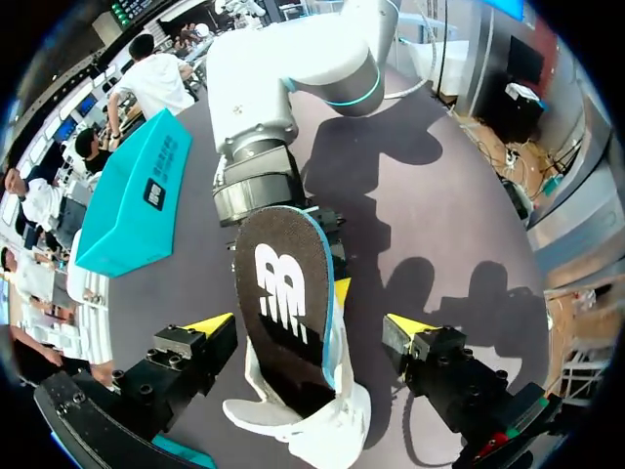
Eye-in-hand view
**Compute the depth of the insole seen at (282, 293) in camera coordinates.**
About 10.6 cm.

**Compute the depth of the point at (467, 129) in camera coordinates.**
About 117.6 cm.

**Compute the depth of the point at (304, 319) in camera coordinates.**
About 10.4 cm.

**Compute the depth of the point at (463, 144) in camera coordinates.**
About 29.6 cm.

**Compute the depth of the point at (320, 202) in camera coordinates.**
About 30.8 cm.

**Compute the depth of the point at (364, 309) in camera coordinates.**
About 24.2 cm.

